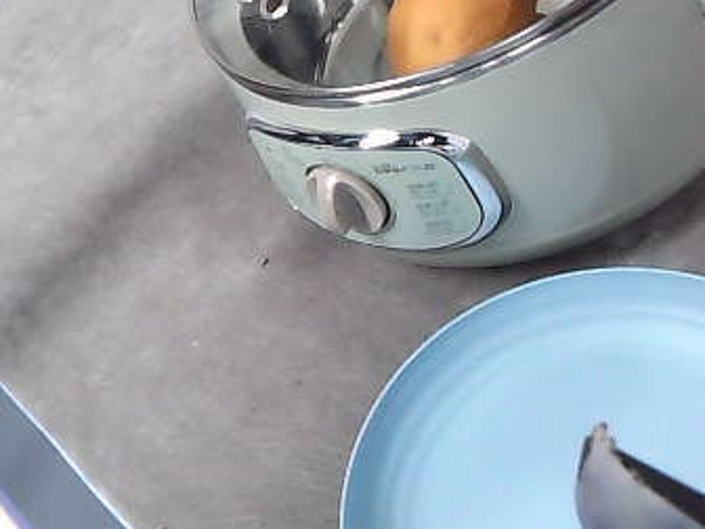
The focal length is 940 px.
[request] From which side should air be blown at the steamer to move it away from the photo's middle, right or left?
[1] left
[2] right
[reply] 1
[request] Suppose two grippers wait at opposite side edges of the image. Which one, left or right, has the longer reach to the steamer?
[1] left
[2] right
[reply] 1
